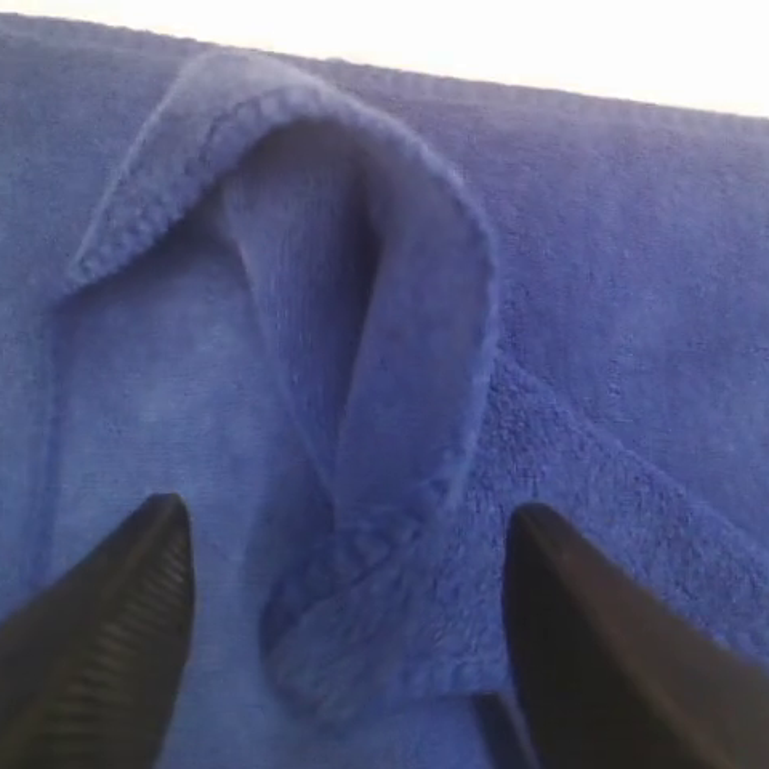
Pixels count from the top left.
> If the hand keeps moving straight where it points, how far until the fingertips are level with the towel seen at (362, 308)?
2.5 in
> Q: in the gripper's own frame, how should the end effector translate to align with the towel seen at (362, 308)?
right by 0.2 in, then up by 0.8 in
